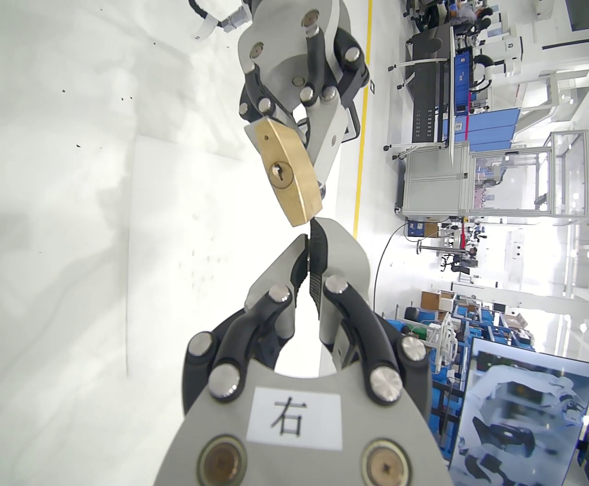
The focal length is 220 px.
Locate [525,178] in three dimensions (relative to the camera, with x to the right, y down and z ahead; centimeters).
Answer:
(264.6, -61.9, 232.7)

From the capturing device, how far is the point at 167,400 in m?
0.284

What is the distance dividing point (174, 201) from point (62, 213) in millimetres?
114

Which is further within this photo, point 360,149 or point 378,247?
point 378,247

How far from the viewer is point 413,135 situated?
253.0 cm

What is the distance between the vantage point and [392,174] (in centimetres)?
289.9

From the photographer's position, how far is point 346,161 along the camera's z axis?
6.559ft

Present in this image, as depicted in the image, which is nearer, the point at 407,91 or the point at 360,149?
the point at 360,149

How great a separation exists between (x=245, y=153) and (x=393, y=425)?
14.49 inches

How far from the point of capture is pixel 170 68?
26.3cm

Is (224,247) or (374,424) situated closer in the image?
(374,424)

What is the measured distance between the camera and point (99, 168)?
0.222m

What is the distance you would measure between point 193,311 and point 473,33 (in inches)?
186.27

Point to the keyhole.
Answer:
(277, 173)

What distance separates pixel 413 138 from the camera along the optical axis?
2.527m

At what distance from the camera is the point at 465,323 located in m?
4.377

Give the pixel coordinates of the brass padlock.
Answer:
(297, 195)

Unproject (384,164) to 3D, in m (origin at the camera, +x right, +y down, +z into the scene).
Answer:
(1.084, -0.833, 2.668)

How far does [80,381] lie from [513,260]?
299.24 inches
